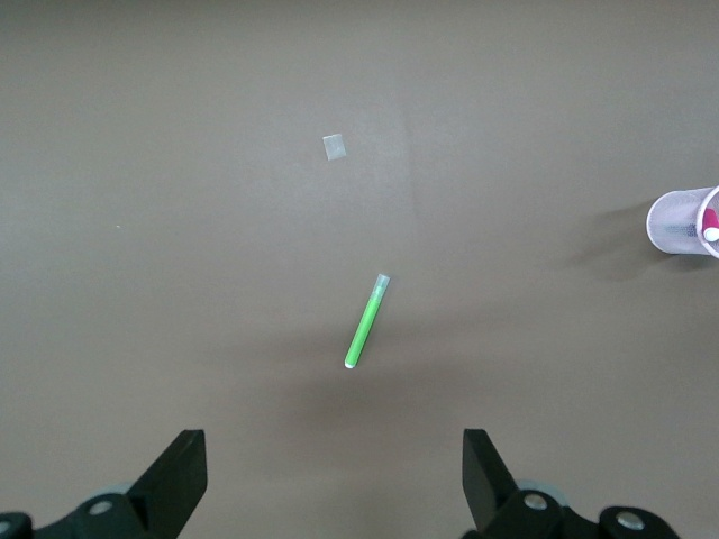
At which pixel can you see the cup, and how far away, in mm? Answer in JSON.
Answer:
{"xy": [685, 222], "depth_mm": 495}

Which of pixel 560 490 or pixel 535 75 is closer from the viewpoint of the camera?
pixel 535 75

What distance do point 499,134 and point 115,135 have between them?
1.612 feet

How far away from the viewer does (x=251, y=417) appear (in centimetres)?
59.8

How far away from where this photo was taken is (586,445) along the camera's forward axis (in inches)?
23.47

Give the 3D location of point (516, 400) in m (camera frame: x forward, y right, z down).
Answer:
(0.590, 0.208, 0.171)

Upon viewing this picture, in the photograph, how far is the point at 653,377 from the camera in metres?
0.584

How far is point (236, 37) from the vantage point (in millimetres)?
539

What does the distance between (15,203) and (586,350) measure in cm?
78.3

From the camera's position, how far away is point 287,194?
562mm

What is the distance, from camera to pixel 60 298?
1.910 feet

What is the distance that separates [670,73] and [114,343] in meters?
0.800

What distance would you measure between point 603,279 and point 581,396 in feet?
0.535

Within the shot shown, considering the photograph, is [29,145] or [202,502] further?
[202,502]

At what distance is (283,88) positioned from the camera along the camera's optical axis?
546 mm

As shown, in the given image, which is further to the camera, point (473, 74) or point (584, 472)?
point (584, 472)

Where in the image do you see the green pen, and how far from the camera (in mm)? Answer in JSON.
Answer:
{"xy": [367, 321], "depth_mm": 574}

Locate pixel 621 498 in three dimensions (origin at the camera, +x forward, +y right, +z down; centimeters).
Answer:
(60.4, 36.2, 31.3)

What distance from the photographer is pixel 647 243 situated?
56.2cm
